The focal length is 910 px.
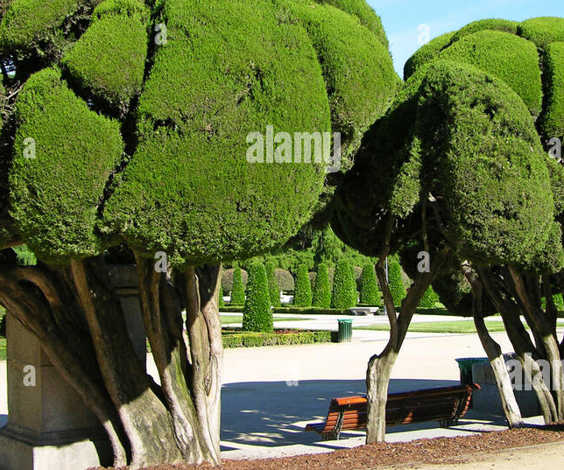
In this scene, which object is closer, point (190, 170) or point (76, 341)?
point (190, 170)

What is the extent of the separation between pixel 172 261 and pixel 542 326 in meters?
7.26

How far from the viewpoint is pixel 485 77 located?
1022cm

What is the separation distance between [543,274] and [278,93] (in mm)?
6215

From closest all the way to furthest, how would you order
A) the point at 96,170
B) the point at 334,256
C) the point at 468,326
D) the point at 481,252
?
the point at 96,170, the point at 481,252, the point at 468,326, the point at 334,256

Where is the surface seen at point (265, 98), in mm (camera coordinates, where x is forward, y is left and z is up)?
(8247, 147, 1248)

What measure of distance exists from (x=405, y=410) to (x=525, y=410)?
3.10 metres

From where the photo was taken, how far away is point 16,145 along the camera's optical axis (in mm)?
7837

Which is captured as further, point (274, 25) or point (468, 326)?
point (468, 326)

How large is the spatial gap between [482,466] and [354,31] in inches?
200

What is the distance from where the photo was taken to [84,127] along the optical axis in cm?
782

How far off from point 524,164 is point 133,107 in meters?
4.42

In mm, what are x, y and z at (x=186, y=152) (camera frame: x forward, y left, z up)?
(7915, 836, 720)

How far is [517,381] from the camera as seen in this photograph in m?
15.1

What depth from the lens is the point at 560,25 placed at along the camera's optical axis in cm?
1283

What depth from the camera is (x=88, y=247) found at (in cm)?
796

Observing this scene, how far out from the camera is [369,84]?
29.7 ft

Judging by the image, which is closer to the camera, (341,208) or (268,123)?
(268,123)

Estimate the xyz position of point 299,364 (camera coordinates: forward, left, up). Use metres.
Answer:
(24.13, -0.45, -3.40)

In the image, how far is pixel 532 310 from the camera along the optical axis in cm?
1335

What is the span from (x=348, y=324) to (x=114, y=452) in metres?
21.4

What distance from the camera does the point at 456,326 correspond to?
35.8 metres

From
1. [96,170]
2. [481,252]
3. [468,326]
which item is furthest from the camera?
[468,326]
